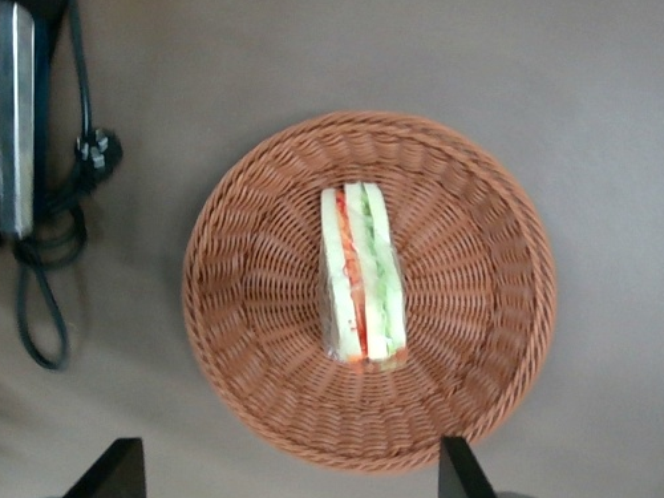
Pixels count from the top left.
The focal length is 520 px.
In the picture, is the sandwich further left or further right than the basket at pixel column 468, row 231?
left
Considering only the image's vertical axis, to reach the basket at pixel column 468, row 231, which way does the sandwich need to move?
up
